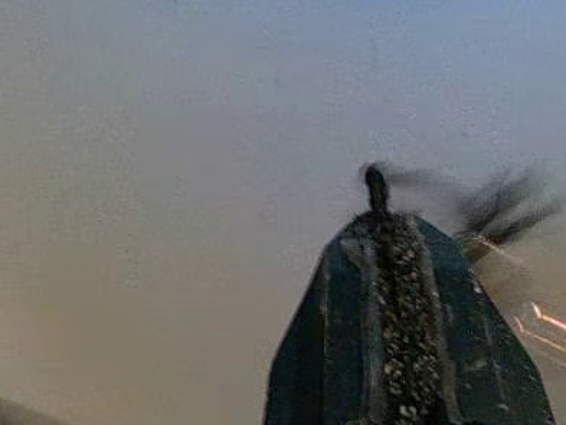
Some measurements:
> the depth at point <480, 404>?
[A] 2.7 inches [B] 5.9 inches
A
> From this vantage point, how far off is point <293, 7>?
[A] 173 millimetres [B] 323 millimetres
B
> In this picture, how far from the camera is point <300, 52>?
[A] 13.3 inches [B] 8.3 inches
A
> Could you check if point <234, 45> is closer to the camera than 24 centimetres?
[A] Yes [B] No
B
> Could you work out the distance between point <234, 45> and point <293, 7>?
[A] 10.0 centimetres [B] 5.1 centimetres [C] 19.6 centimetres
B
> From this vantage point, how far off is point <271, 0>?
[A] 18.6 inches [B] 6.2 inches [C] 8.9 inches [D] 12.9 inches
D
